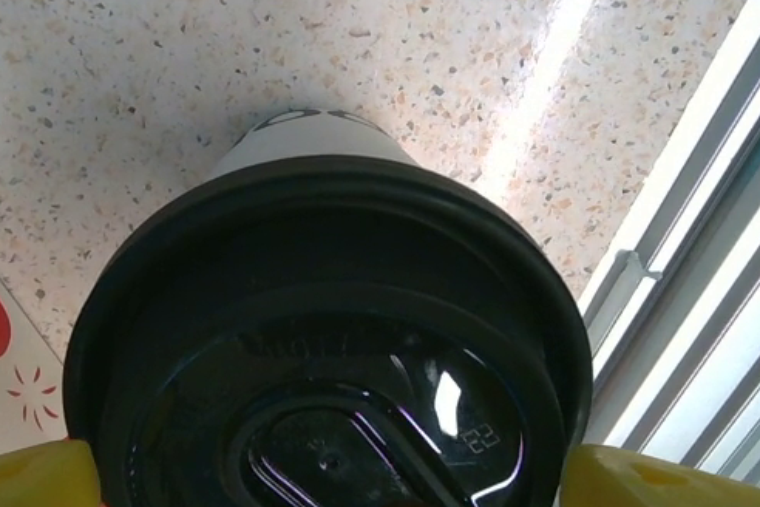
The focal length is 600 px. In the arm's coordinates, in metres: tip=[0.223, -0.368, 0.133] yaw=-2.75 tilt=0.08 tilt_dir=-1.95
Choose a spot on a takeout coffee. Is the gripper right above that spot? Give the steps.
Takeout coffee: at (328, 439)
Going straight down, the gripper lands at: (327, 467)
Offset right in the image ≈ 0.000 m
Offset up in the image ≈ 0.005 m
Image right, in the arm's axes = (cos(yaw), sin(yaw)) = (cos(-2.75), sin(-2.75)) = (-0.924, -0.382)
Image up, in the arm's axes = (-sin(yaw), cos(yaw)) = (0.382, -0.924)
Move = offset right · image right + offset up · image up = 0.000 · (-0.924, -0.382) + 0.005 · (0.382, -0.924) = (0.002, -0.005) m
Goal = tip + move = (0.223, -0.368) + (0.002, -0.005) = (0.225, -0.373) m
Length of the move = √(0.002² + (-0.005)²) = 0.005 m
Lined up (within 0.02 m)? 0.005 < 0.02, so yes
